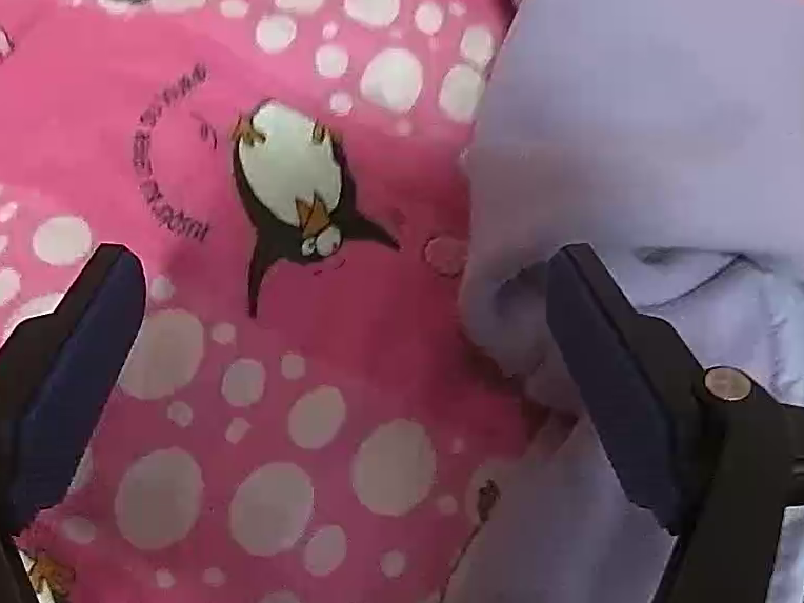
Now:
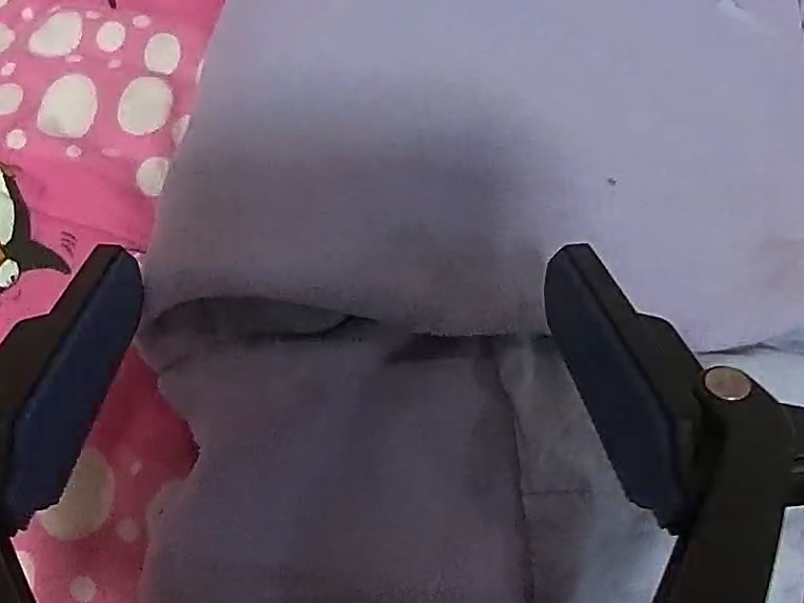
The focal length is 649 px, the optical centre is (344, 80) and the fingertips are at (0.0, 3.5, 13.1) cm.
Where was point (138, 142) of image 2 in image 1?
[457, 128]
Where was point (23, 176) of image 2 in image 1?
[348, 143]
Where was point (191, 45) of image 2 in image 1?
[496, 40]
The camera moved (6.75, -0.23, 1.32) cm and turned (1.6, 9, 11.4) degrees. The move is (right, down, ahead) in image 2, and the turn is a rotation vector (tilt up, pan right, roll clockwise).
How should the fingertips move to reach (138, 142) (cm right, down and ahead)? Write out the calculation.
In image 1: (457, 128)
Lens distortion: small
Without the rotation = (457, 128) rotated by (-1.6, -9, -11.4) degrees = (364, 132)
Disparity in x = 364 - 138 = 226 px
Pixels from centre = 364 - 344 = 20 px
Depth = (focal length × move right - pixels from centre × move ahead) / disparity = (649 × 6.75 - 20 × 1.32) / 226 = (4380.75 - 26.4) / 226 = 4354.35 / 226 = 19.3 cm
Right of the camera ≈ -6.3 cm
Down from the camera ≈ 1.9 cm
Offset = (right, down, depth) - fingertips = (-6.3, 1.9, 19.3) - (0.0, 3.5, 13.1) = (-6.3, -1.6, 6.2) cm
Is that point where the fingertips would close? no
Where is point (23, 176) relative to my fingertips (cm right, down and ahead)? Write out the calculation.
In image 1: (348, 143)
Lens distortion: too large to triangulate
Depth ≈ 16.5 cm
Right of the camera ≈ -9.0 cm
Down from the camera ≈ 2.7 cm
Offset = (right, down, depth) - fingertips = (-9.0, 2.7, 16.5) - (0.0, 3.5, 13.1) = (-9.0, -0.8, 3.4) cm
Is that point where the fingertips would close? no
